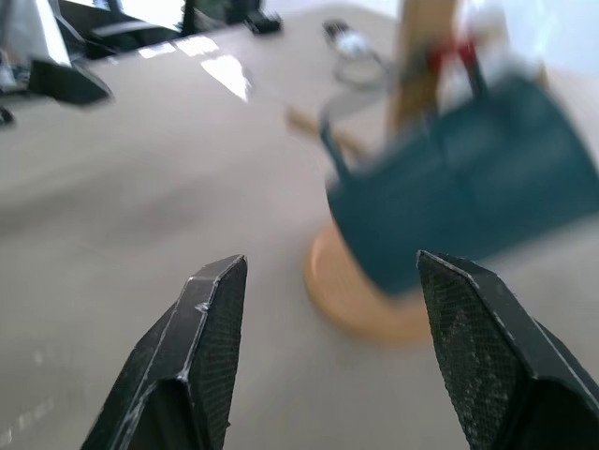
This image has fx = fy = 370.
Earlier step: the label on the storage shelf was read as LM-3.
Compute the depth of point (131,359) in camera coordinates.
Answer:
6.4 cm
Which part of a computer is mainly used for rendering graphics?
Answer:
The graphics card (GPU)
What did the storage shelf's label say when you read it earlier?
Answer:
LM-3
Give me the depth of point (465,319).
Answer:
7.5 cm
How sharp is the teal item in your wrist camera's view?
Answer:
Blurry, out of focus
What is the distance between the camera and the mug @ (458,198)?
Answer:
16.3 cm
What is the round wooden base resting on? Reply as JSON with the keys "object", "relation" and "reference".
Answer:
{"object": "round wooden base", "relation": "on", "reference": "table"}
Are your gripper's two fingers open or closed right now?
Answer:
They are open, with a gap between them.
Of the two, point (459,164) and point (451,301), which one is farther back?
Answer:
Point (459,164)
